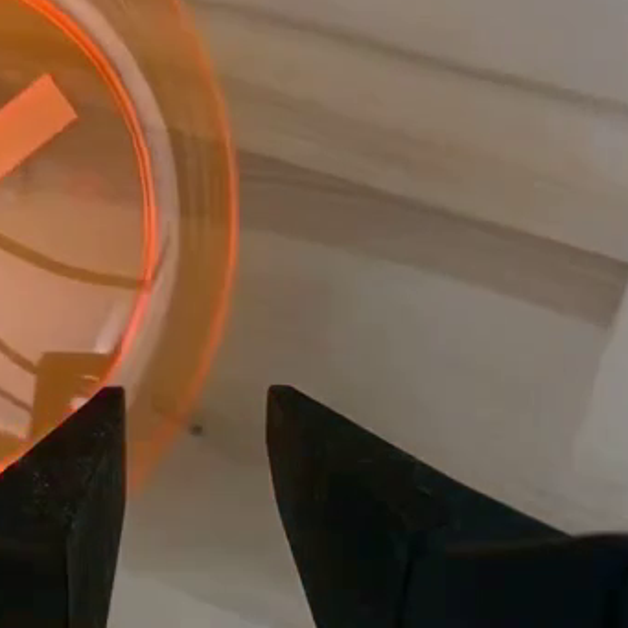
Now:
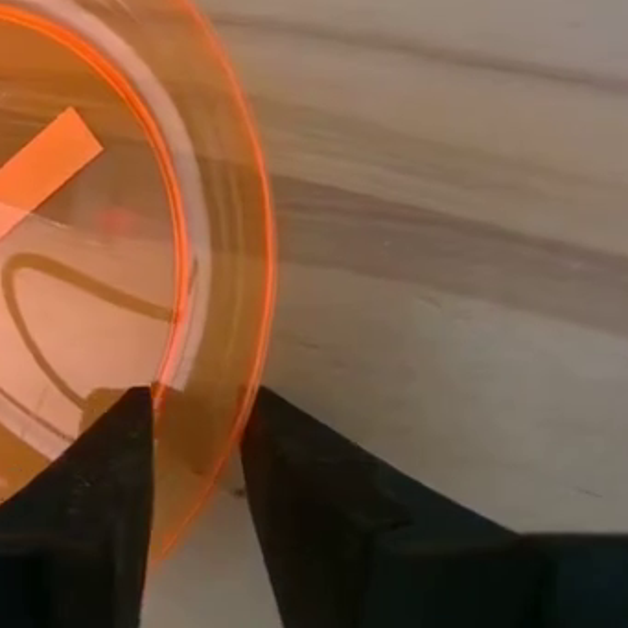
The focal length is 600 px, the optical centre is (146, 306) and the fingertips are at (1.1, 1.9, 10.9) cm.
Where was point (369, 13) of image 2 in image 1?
[324, 7]
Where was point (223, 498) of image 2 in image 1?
[179, 439]
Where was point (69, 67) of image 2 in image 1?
[44, 33]
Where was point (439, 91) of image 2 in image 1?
[379, 80]
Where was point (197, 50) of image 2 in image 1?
[171, 28]
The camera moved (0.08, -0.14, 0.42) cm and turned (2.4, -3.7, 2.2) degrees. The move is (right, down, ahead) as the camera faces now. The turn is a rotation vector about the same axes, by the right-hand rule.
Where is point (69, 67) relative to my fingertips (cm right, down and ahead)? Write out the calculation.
In image 1: (44, 33)
Lens distortion: small
Without the rotation = (44, 33) rotated by (-2.4, 3.7, -2.2) degrees = (75, 68)
Shift in x = 75 − 69 = 6 px, too small to triangulate
Depth ≈ 12.3 cm
Right of the camera = (x − centre x) × depth / focal length = (69 − 146) × 12.3 / 600 = -1.6 cm
Down from the camera = (y − centre y) × depth / focal length = (67 − 306) × 12.3 / 600 = -4.9 cm
Offset = (right, down, depth) − fingertips = (-1.6, -4.9, 12.3) − (1.1, 1.9, 10.9) = (-2.7, -6.8, 1.4) cm
Between the fingers? no
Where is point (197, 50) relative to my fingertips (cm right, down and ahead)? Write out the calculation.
In image 1: (171, 28)
Lens distortion: small
Without the rotation = (171, 28) rotated by (-2.4, 3.7, -2.2) degrees = (199, 55)
Shift in y = 55 − 50 = 5 px, too small to triangulate
Depth ≈ 11.6 cm
Right of the camera = (x − centre x) × depth / focal length = (197 − 146) × 11.6 / 600 = 1.0 cm
Down from the camera = (y − centre y) × depth / focal length = (50 − 306) × 11.6 / 600 = -4.9 cm
Offset = (right, down, depth) − fingertips = (1.0, -4.9, 11.6) − (1.1, 1.9, 10.9) = (-0.1, -6.8, 0.7) cm
Between the fingers? no
